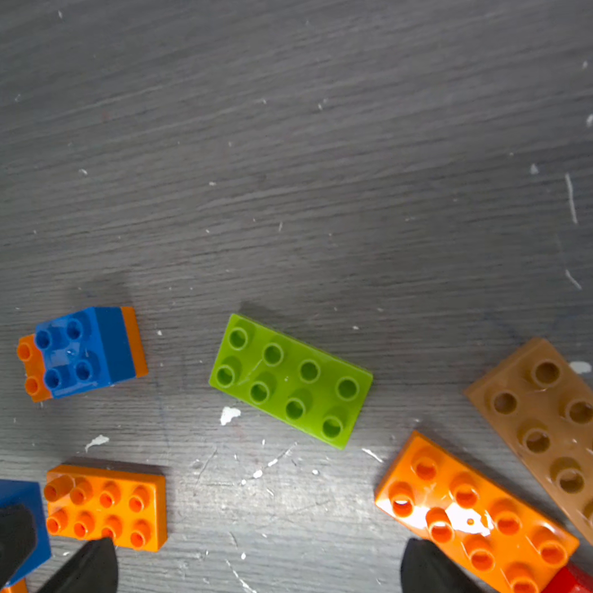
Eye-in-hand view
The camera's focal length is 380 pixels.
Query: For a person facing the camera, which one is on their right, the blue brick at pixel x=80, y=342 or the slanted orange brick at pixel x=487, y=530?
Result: the blue brick
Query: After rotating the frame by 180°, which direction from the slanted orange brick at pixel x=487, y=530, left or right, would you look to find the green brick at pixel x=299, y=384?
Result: right
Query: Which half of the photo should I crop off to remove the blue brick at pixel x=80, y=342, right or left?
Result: left
